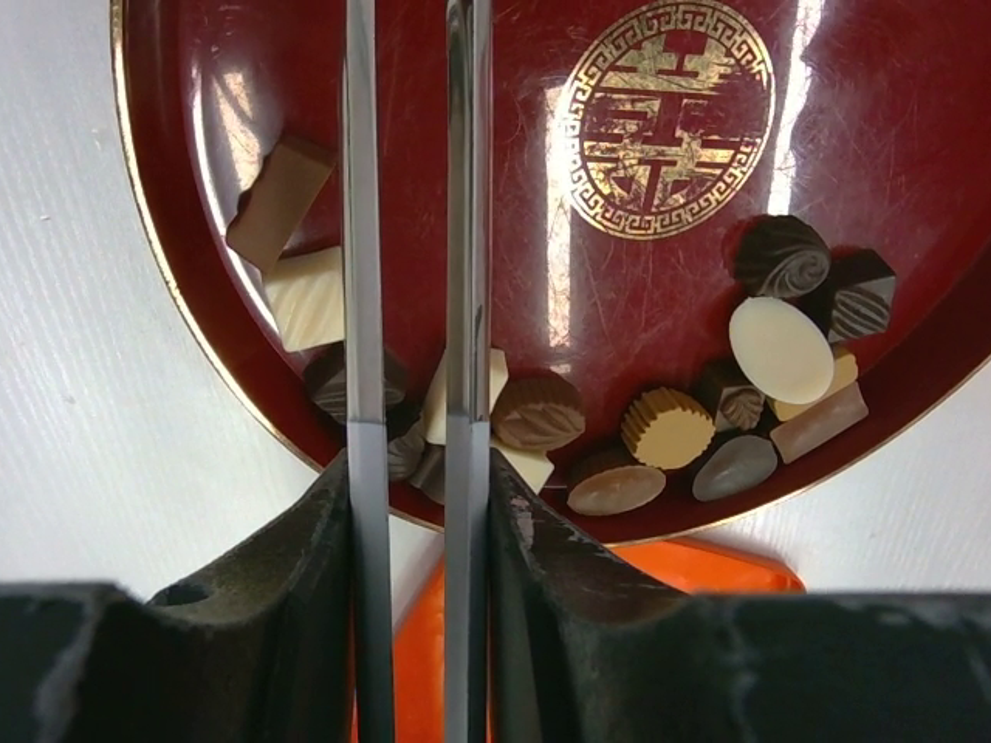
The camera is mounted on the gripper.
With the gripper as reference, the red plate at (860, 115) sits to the right.
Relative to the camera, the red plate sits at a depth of 20.9cm.
